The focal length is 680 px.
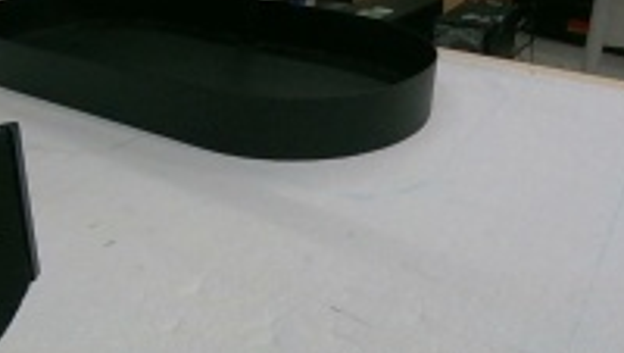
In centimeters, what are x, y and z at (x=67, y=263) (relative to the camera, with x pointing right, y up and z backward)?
(-8.3, -2.9, -22.8)

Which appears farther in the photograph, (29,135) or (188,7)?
(188,7)

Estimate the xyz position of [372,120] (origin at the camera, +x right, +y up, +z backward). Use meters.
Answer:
(0.027, 0.026, -0.304)

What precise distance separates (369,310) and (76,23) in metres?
0.36

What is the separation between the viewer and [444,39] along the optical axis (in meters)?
1.77

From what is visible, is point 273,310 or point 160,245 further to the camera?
point 160,245

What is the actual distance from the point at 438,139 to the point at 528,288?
0.383 ft

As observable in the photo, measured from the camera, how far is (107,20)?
48.7cm

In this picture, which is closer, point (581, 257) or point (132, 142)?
point (581, 257)

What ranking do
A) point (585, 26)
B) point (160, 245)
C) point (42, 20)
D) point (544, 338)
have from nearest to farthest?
point (544, 338), point (160, 245), point (42, 20), point (585, 26)

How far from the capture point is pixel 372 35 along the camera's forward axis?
41.0cm

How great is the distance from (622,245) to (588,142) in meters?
0.09

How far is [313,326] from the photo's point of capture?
206 mm

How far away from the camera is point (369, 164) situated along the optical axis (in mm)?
302

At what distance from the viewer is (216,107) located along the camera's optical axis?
0.30 m

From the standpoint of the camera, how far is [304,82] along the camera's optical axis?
0.39m

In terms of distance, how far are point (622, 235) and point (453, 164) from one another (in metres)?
0.07

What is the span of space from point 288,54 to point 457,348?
27.0 centimetres

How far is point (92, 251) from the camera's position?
0.23 meters

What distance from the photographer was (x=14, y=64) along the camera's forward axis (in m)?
0.36

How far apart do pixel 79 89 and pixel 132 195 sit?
3.79 inches

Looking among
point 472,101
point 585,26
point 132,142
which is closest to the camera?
point 132,142

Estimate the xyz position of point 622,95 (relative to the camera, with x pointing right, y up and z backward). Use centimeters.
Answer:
(17.4, 4.6, -38.7)
